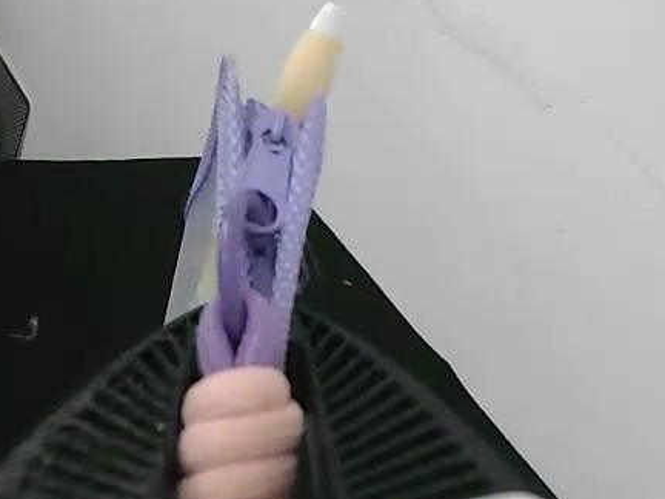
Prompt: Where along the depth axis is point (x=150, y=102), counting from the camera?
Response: 36.8 inches.

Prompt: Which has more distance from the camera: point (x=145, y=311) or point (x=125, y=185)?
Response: Point (x=125, y=185).

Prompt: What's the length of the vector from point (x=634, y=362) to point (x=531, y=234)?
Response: 5.1 inches.

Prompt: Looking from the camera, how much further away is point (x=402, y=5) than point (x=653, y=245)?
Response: 3.8 inches.

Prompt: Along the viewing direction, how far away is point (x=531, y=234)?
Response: 24.6 inches.

